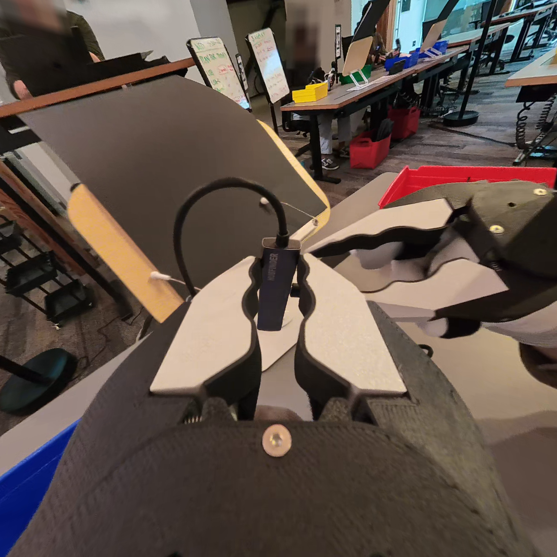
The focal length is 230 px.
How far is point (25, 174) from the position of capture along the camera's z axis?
111.01 inches

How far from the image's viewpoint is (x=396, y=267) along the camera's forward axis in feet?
0.667

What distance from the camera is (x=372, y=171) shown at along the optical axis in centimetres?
253.2

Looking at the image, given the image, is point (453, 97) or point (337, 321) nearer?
point (337, 321)

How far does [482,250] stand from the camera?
0.148 meters

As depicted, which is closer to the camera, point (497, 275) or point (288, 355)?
point (497, 275)

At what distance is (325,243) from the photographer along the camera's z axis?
0.166 m

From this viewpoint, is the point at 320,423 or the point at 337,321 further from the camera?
the point at 337,321

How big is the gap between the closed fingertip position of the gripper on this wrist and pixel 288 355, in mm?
313

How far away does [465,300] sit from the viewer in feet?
0.420

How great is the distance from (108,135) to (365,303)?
1.441ft

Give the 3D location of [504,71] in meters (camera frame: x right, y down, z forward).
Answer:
(4.163, -3.800, 4.296)

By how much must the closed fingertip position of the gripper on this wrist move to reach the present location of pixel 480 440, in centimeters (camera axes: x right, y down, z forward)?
(4.5, 4.7, -9.0)

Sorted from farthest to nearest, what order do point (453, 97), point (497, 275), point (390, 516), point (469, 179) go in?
point (453, 97) → point (469, 179) → point (497, 275) → point (390, 516)

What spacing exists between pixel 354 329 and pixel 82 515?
0.075 metres

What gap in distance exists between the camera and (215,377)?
6.5cm

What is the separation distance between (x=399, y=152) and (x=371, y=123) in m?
0.515

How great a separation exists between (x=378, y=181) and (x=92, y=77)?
135.3 cm

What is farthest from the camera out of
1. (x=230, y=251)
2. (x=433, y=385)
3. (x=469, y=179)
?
(x=469, y=179)

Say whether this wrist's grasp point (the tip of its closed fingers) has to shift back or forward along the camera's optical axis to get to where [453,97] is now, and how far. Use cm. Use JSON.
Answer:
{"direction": "forward", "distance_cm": 344.9}

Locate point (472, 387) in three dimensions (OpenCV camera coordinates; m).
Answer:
(0.270, 0.151, 0.325)

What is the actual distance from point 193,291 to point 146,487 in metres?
0.131

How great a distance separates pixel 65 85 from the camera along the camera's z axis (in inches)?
42.76

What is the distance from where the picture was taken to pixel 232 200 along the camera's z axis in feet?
1.173

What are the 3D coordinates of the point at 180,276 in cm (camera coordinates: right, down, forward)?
(-12.6, -0.2, 30.2)

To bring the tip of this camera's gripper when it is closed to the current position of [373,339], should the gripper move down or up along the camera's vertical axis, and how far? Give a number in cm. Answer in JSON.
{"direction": "down", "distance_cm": 3.1}

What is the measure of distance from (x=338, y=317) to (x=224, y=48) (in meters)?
1.675
